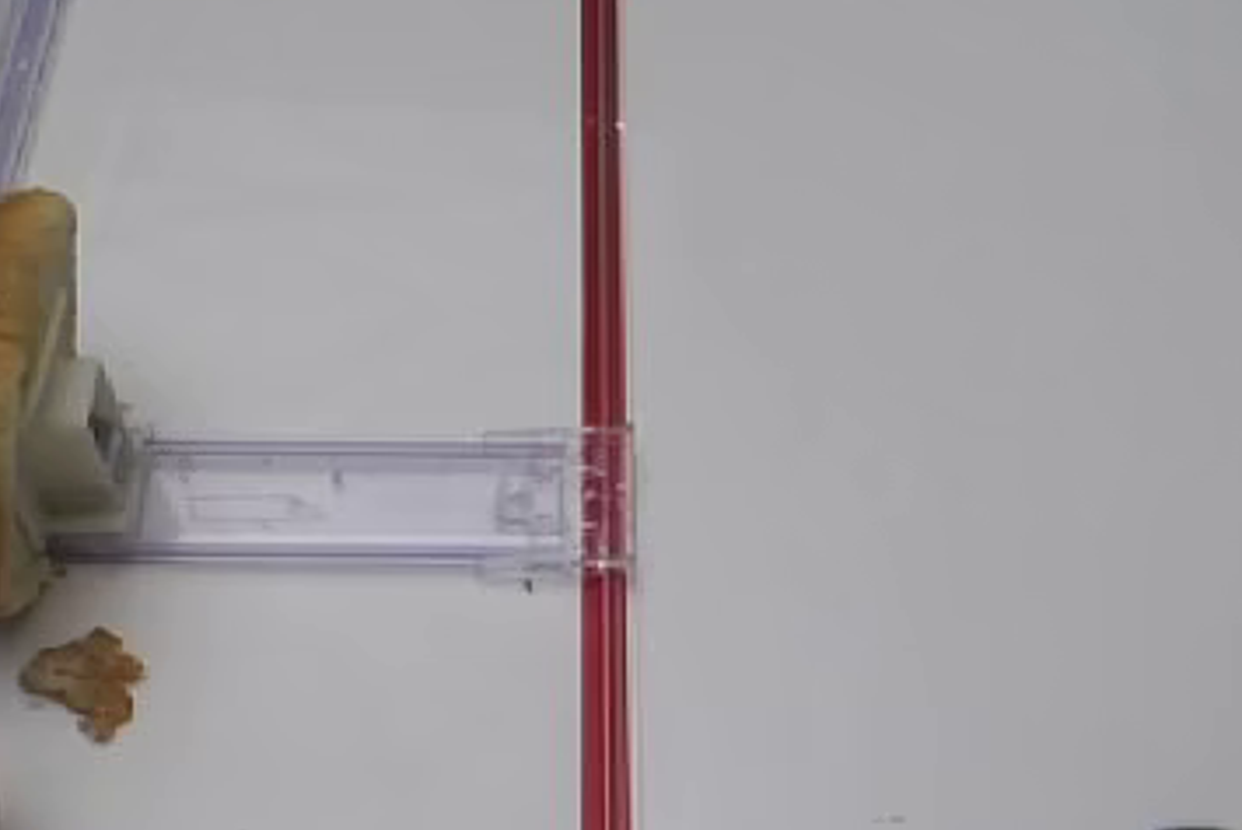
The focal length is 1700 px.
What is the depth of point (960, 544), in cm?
37.8
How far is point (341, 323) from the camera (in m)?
0.412
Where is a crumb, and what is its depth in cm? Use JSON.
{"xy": [78, 684], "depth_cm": 35.7}
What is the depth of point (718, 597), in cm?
37.1
